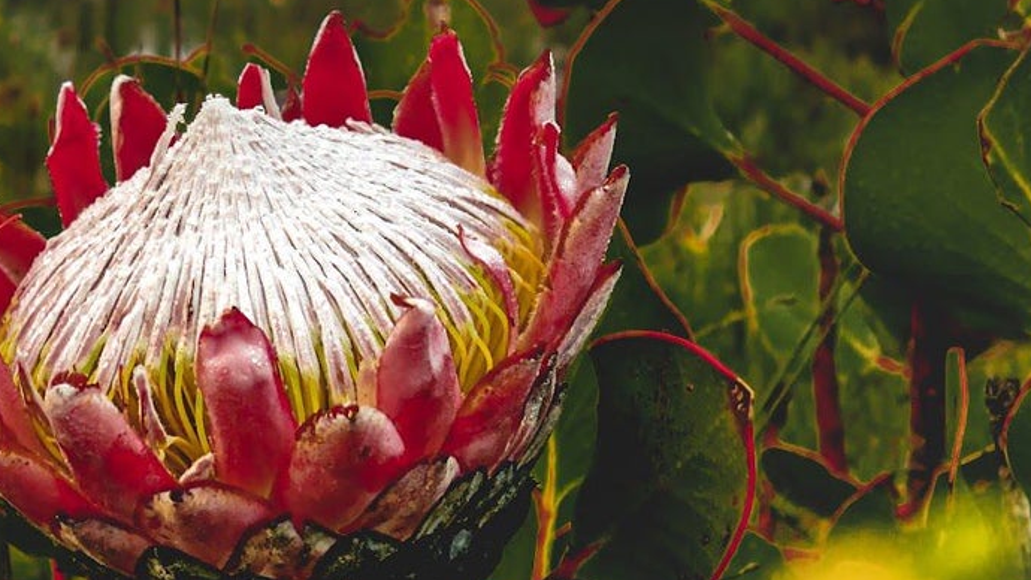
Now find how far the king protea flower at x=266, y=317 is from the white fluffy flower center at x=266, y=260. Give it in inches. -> 0.6 in
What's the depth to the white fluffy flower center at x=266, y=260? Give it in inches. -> 16.3 in
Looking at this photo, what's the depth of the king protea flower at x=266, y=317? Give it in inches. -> 16.2 in
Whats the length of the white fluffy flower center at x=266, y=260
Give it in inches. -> 4.9 in
